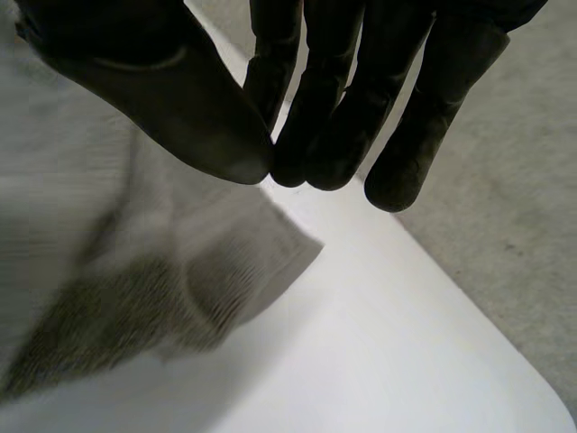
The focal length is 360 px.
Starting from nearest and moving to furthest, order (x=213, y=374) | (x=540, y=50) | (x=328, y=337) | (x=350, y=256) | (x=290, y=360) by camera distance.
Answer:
(x=213, y=374)
(x=290, y=360)
(x=328, y=337)
(x=350, y=256)
(x=540, y=50)

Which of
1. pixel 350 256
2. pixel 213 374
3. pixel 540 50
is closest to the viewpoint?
pixel 213 374

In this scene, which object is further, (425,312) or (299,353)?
(425,312)

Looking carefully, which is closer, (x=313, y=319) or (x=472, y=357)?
(x=313, y=319)

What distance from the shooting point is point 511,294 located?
0.582 meters

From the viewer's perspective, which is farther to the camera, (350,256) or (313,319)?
(350,256)

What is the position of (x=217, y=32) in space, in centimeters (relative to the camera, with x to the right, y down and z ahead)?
(-15.2, -40.5, 79.2)

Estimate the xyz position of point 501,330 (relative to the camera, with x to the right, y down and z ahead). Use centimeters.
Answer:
(36.7, 19.8, 59.7)

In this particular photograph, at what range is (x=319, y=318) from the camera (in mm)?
317

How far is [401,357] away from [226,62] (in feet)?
1.980

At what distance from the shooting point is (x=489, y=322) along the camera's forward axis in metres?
0.595

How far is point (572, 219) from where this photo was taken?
1.731ft

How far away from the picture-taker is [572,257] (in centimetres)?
53.5

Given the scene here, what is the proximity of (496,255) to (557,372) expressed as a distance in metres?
0.204

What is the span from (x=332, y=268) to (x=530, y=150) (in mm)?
394

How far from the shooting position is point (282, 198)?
0.431 m

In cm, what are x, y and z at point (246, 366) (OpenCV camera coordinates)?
(-2.6, 10.2, 23.5)

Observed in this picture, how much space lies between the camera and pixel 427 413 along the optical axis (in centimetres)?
31.4

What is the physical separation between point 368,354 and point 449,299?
0.289 meters

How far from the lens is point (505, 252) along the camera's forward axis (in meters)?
0.578

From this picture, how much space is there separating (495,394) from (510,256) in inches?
9.54

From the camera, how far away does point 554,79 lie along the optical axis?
0.515 metres
